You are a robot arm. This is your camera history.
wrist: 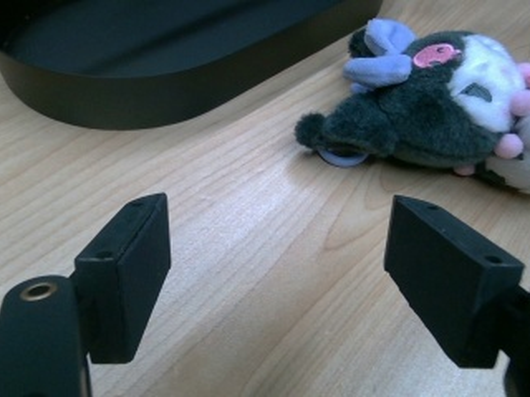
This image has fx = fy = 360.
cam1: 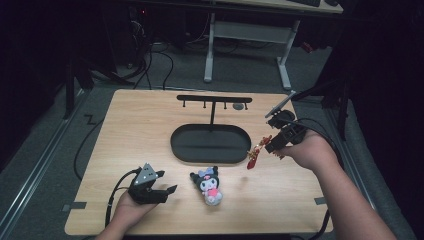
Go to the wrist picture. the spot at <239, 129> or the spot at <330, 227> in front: the spot at <330, 227>
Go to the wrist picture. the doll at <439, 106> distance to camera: 15 cm
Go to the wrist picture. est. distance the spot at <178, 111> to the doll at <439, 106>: 12 cm
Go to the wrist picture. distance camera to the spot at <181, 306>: 13 cm
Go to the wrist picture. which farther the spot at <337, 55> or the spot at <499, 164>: the spot at <337, 55>
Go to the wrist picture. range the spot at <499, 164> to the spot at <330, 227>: 8 cm
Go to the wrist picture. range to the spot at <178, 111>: 18 cm
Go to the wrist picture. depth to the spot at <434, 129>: 15 cm
